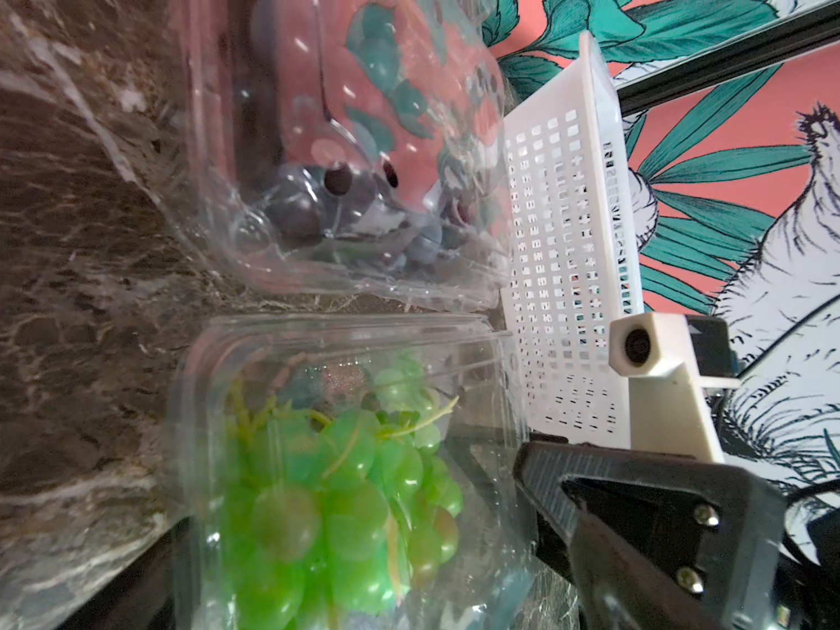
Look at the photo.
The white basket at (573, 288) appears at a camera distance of 30.8 centimetres.
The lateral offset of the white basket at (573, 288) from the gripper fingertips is 15.6 centimetres to the right.
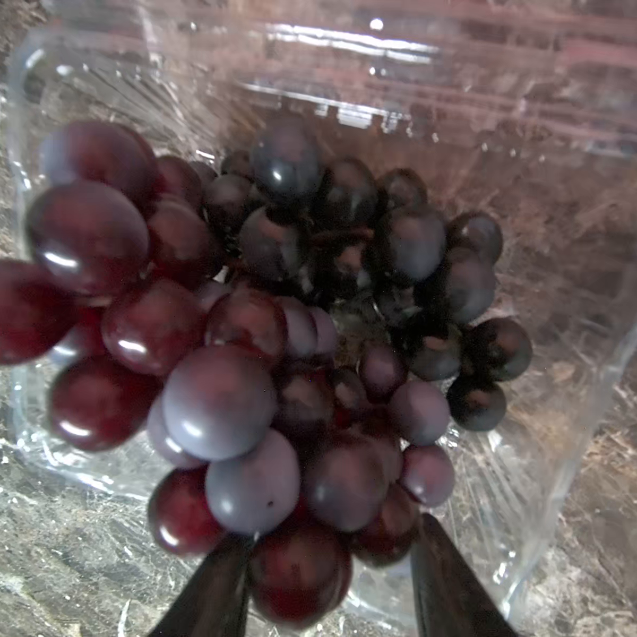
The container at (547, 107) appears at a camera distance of 11.8 centimetres.
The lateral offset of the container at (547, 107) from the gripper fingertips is 7.1 centimetres to the right.
